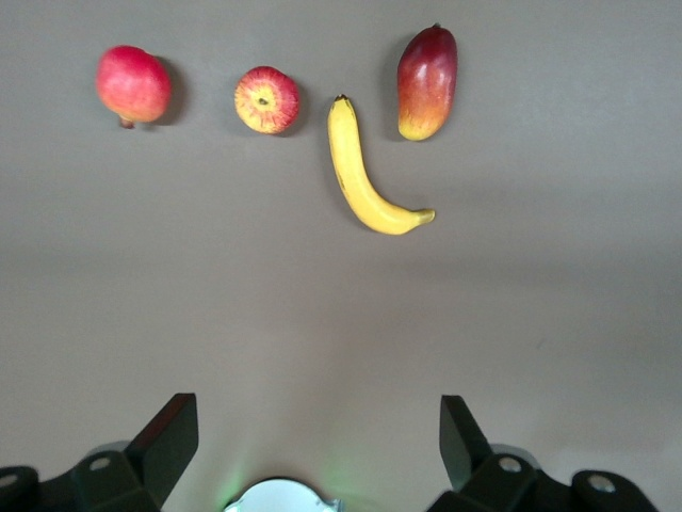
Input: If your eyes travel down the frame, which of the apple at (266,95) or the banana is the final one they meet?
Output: The banana
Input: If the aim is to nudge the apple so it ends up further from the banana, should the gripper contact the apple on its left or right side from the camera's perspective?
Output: Right
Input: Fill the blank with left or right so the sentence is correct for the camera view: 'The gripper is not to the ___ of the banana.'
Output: Right
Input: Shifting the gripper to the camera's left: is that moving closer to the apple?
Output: Yes
